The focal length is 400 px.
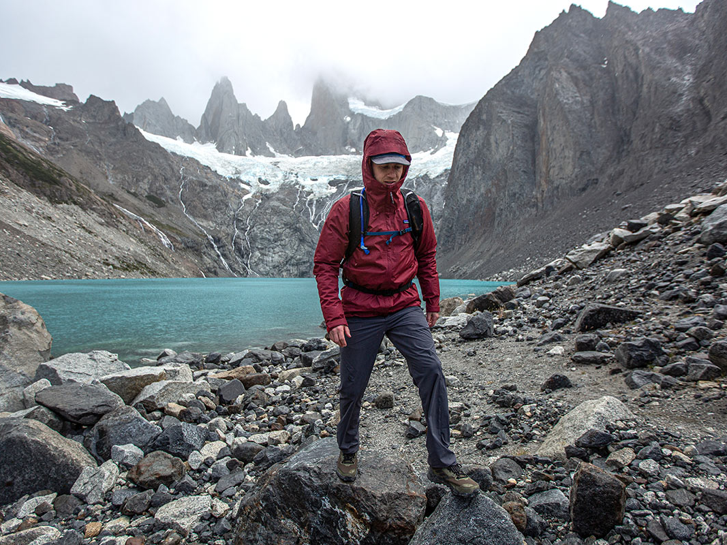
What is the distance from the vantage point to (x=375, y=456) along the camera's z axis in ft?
11.8

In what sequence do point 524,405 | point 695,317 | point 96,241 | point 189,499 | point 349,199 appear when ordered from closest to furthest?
point 349,199, point 189,499, point 524,405, point 695,317, point 96,241

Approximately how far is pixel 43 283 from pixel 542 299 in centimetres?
5697

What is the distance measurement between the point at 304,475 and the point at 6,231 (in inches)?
2758

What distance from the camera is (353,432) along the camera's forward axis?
333 centimetres

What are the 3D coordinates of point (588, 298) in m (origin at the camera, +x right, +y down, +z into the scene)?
(5.41, 0.63, 9.67)

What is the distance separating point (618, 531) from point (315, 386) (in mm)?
5925

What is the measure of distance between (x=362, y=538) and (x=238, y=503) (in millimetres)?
1627

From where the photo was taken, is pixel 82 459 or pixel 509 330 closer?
pixel 82 459

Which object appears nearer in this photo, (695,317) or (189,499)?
(189,499)

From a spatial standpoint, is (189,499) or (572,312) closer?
(189,499)

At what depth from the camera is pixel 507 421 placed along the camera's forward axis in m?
4.71

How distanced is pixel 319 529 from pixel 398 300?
1897 millimetres

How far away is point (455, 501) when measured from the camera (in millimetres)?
2958

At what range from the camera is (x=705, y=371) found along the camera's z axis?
4.39 m

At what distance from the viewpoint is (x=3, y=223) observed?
54.5 meters

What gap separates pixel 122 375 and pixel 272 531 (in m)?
5.38

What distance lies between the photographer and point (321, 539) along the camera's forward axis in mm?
3083

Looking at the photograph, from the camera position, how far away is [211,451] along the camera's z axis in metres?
5.13

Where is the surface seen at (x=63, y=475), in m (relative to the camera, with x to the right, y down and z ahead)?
(-3.39, 2.29, 4.49)

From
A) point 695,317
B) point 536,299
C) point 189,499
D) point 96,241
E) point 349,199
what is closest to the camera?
point 349,199

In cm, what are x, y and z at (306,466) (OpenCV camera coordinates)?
(-47, 163, 335)

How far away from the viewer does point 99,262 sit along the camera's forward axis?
215ft
